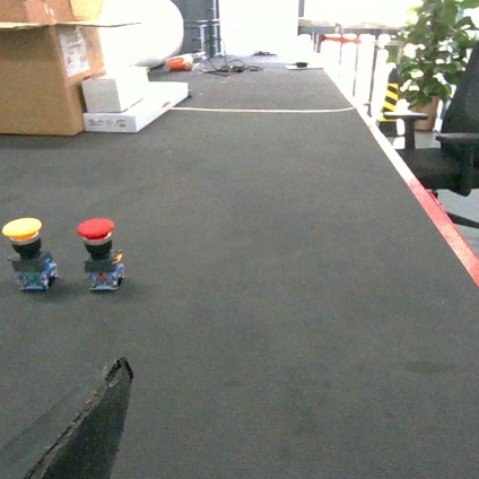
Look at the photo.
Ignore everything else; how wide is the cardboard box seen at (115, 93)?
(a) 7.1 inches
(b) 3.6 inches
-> b
